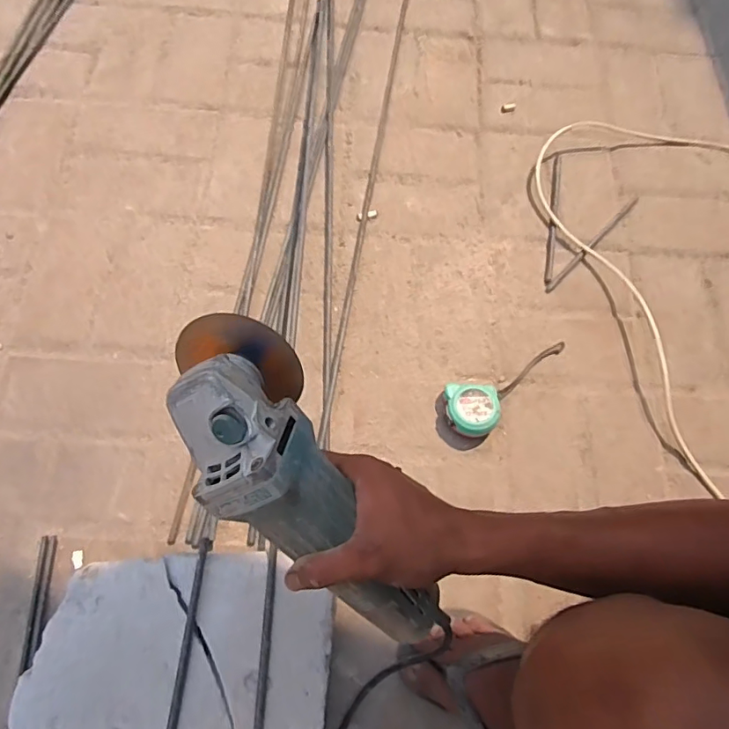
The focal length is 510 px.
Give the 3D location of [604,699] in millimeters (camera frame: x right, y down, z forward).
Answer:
(88, 123, 186)

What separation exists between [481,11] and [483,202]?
44.8 cm

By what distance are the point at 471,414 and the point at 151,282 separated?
0.464 m

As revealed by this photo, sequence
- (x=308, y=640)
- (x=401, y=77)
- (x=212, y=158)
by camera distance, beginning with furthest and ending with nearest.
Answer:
(x=401, y=77) > (x=212, y=158) > (x=308, y=640)

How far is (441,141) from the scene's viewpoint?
823 mm

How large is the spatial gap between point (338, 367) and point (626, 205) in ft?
1.702

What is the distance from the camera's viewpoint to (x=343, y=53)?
34.48 inches

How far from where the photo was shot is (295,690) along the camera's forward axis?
0.479 metres

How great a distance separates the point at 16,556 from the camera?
22.13 inches

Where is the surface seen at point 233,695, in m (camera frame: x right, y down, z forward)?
(-0.123, 0.311, 0.476)

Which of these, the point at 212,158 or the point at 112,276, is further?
the point at 212,158

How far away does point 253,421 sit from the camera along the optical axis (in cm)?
29.1

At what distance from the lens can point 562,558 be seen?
325 millimetres

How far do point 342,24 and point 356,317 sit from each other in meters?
0.582

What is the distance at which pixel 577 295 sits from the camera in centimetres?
72.5

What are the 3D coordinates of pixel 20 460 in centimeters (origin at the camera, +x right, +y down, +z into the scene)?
(-40.7, 11.4, 59.8)

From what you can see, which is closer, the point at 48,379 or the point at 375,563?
the point at 375,563

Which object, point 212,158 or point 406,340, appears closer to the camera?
point 406,340

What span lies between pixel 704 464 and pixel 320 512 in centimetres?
56.8

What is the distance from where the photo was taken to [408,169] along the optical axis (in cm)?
79.6

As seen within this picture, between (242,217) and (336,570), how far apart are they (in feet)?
1.903

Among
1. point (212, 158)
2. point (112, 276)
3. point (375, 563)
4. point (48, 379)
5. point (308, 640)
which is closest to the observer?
point (375, 563)

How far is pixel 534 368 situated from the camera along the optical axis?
0.682 meters
